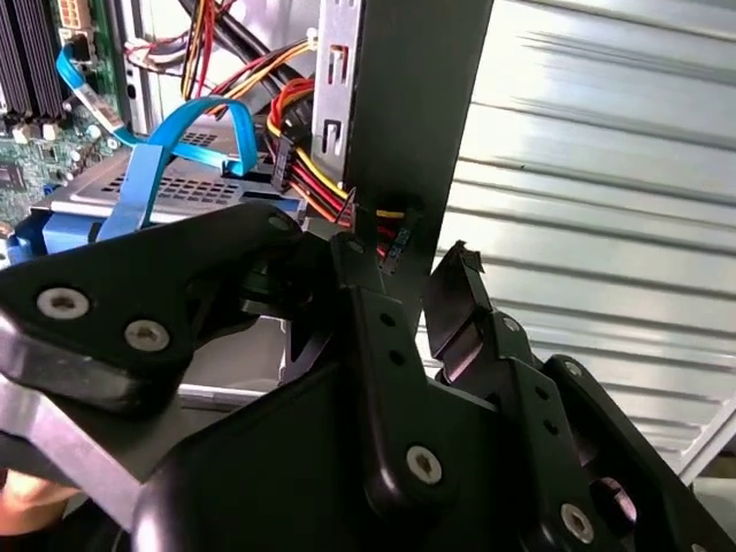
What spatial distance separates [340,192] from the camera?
156 millimetres

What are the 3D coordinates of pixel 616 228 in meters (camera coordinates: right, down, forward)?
(0.207, -0.038, 0.373)

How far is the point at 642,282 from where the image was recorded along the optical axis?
40.1 cm

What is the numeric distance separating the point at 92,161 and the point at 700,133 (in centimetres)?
43.9

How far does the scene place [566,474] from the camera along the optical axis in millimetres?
76

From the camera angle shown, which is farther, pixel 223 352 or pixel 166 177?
pixel 223 352

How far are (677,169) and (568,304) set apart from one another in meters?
0.139

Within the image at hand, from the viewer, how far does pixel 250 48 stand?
9.38 inches

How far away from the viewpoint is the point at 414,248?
0.171 m

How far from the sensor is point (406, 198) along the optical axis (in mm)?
162

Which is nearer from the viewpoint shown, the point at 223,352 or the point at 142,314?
the point at 142,314

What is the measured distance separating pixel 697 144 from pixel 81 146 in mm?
444

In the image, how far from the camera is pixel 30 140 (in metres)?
0.308

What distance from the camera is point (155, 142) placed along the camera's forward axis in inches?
5.24

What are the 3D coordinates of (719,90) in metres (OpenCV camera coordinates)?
(0.246, -0.129, 0.313)

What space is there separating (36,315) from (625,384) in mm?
522
